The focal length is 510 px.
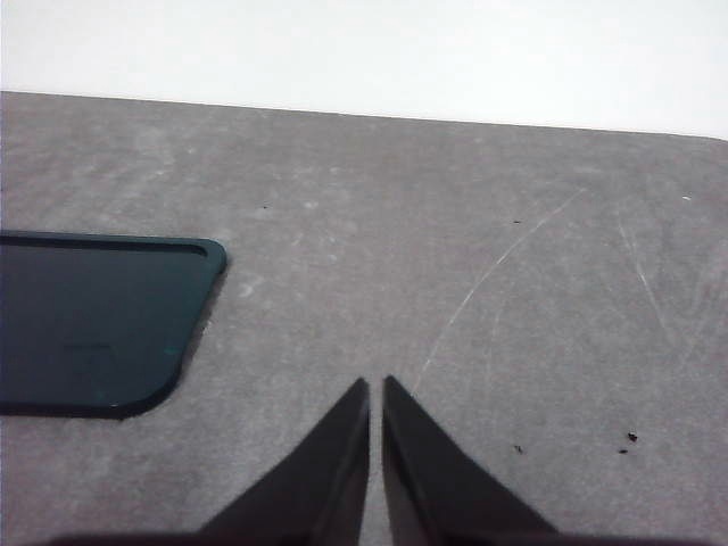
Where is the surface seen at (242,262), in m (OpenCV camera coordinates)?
(-0.095, -0.007, 0.375)

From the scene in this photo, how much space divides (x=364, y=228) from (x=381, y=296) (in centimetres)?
9.6

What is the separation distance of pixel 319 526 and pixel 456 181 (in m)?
0.487

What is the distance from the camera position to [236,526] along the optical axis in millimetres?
68

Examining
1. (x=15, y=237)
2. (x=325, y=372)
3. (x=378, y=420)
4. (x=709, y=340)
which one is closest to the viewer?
(x=378, y=420)

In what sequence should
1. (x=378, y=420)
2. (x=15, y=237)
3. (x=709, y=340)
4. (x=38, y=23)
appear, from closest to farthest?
(x=378, y=420) < (x=709, y=340) < (x=15, y=237) < (x=38, y=23)

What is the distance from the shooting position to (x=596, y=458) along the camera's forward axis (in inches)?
9.91

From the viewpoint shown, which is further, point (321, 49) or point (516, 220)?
point (321, 49)

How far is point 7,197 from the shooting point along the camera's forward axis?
0.429 m

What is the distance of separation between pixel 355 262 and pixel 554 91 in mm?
443

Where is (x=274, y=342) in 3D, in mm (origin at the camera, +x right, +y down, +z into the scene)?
(-59, 43, 305)

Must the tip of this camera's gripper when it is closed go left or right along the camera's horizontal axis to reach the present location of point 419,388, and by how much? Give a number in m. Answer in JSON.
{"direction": "right", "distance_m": 0.024}

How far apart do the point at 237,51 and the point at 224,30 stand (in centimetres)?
2.7

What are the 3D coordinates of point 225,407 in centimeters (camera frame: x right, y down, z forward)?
(-7.5, 6.9, 26.2)

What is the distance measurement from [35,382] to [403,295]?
21.7 centimetres

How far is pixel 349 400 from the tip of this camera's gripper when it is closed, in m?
0.016

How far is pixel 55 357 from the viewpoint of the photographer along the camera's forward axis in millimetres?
277

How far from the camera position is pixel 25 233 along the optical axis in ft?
1.223

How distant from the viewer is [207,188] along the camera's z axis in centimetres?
47.2

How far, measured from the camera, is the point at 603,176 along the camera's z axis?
569 mm

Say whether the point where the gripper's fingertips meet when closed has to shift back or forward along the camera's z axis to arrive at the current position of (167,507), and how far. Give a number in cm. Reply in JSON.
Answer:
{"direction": "forward", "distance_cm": 9.2}

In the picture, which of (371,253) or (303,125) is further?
(303,125)

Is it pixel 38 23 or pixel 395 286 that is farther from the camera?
pixel 38 23

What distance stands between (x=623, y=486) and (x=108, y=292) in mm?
311

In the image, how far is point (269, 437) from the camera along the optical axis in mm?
249

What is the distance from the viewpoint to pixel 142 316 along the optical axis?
31.1cm

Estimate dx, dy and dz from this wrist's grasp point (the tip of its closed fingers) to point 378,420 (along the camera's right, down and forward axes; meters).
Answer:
(0.002, 0.046, 0.137)
